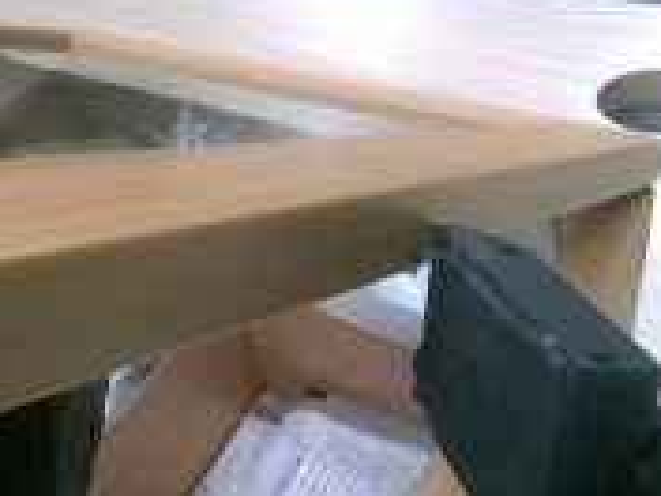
The surface at (328,441) lies at roughly 21.4 cm from the camera.
Straight-line distance, the surface at (366,475) to the surface at (328,441): 1.4 cm.
Between the surface at (328,69) and the surface at (490,264), the distance is 35.7 cm.
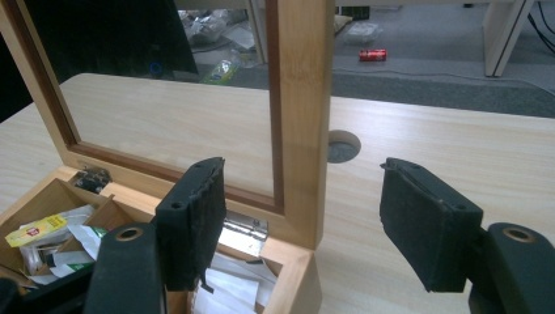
The surface at (279,216) lies at roughly 15.0 cm from the camera.
Straight-line distance, the surface at (77,33) to the surface at (492,22): 177.1 cm.
Between the surface at (24,45) and the surface at (553,105), the distance is 157.0 cm.
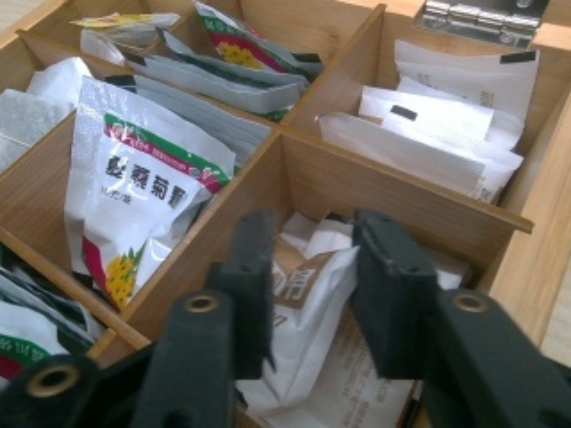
The surface at (504,225) lies at roughly 9.5 cm from the camera.
Straight-line distance, the surface at (181,205) to the surface at (99,302): 3.3 cm.
Between the surface at (206,254) and the surface at (79,222), the distance is 6.5 cm.
